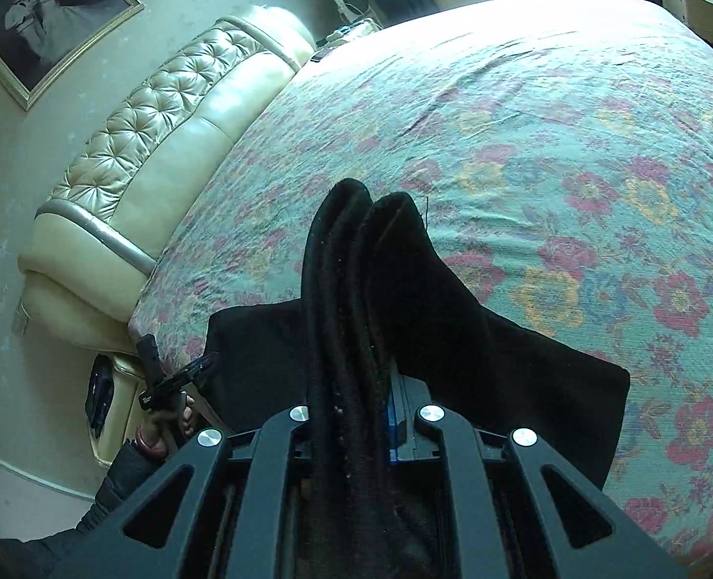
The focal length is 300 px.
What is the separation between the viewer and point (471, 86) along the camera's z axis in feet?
1.675

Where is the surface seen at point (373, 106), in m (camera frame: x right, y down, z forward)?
(0.040, -0.477, 0.677)

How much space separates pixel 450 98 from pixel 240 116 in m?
1.088

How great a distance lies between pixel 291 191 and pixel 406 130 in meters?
0.294

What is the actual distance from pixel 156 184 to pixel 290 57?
104.8 cm

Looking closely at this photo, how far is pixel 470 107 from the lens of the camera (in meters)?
0.477

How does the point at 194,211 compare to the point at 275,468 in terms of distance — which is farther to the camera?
the point at 194,211

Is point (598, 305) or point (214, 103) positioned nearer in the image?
point (598, 305)

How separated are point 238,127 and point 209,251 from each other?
30.76 inches

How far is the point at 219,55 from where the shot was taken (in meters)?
1.083

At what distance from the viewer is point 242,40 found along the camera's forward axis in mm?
1139

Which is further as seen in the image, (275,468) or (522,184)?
(522,184)

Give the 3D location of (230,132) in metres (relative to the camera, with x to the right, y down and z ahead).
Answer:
(-0.592, -0.718, 1.167)

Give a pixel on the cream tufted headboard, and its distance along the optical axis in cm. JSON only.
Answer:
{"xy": [139, 150], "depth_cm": 92.3}

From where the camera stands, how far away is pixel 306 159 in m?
0.705

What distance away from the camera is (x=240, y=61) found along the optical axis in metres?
1.158

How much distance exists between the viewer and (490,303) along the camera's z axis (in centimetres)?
30.8

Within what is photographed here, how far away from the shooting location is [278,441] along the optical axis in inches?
2.97
